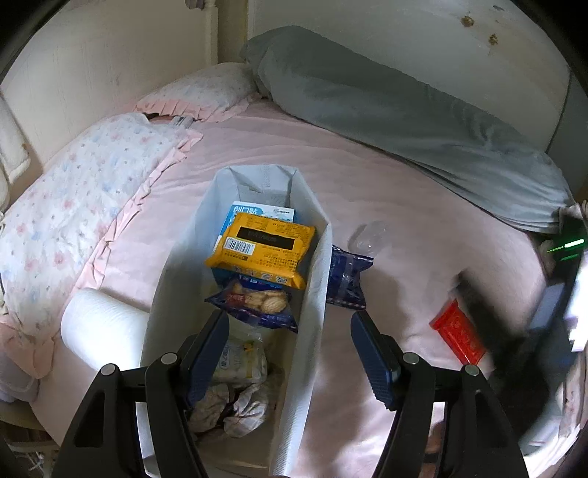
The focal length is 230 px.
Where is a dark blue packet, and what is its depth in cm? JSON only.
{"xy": [347, 278], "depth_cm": 27.4}
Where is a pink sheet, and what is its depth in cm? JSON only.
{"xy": [368, 177], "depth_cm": 43.4}
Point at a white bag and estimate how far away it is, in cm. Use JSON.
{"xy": [316, 294], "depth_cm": 18.2}
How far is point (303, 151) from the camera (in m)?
0.472
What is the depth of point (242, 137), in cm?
50.4
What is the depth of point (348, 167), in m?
0.449
